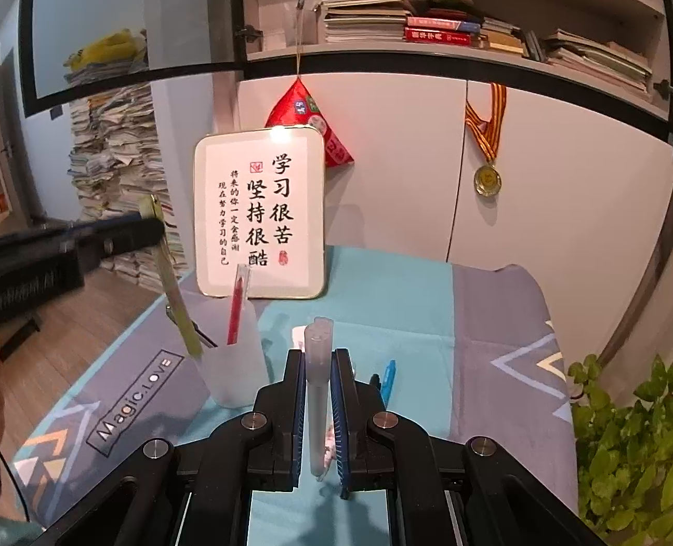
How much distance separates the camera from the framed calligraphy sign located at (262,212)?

It's 17 inches away.

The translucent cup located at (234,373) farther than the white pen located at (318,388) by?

by 6 inches

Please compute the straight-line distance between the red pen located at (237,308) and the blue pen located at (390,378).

I'd say 7 inches.

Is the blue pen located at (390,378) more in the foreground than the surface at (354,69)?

yes

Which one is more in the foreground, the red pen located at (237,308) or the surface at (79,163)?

The closer one is the red pen located at (237,308).

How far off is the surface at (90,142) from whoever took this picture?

The depth is 39 inches.

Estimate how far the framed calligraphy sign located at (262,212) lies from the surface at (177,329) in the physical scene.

Somewhere around 8 inches.

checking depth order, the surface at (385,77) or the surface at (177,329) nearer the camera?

Closer: the surface at (177,329)

